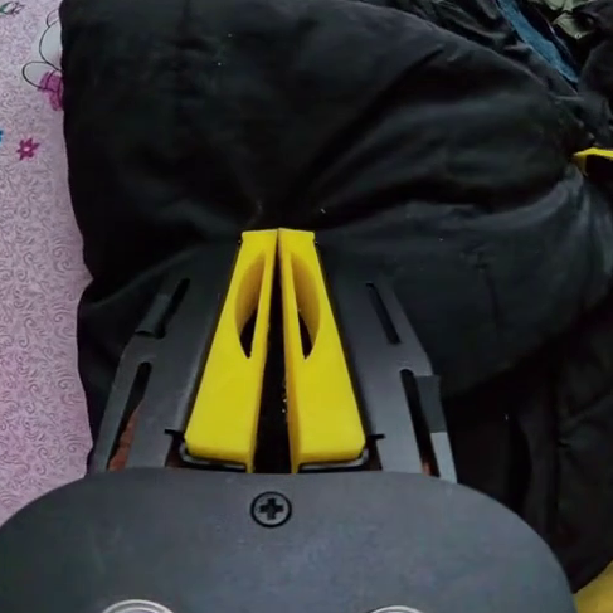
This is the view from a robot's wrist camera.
- pixel x=19, y=248 depth estimate: 18.6cm
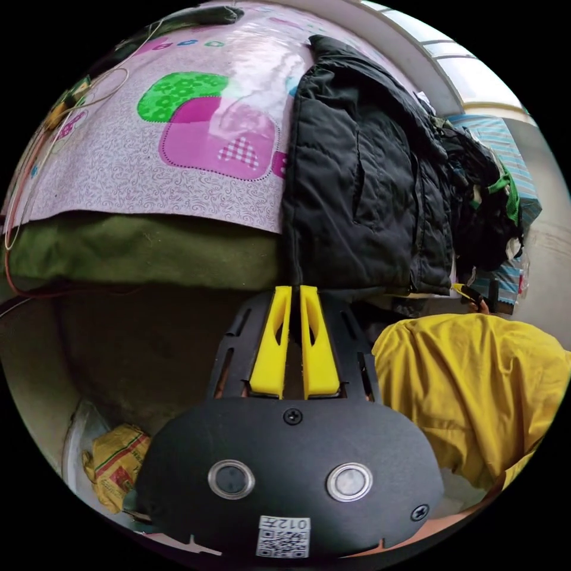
- pixel x=235, y=259 depth estimate: 19.5cm
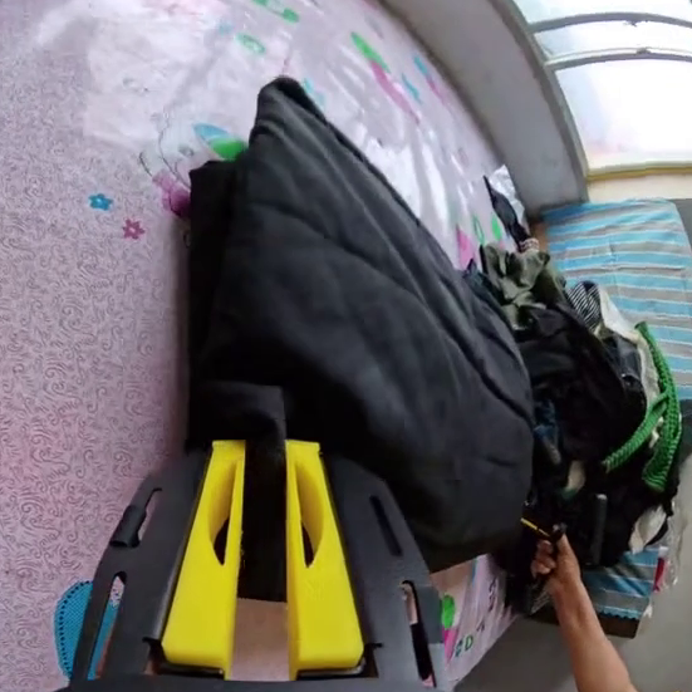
- pixel x=353, y=259 depth estimate: 26.3cm
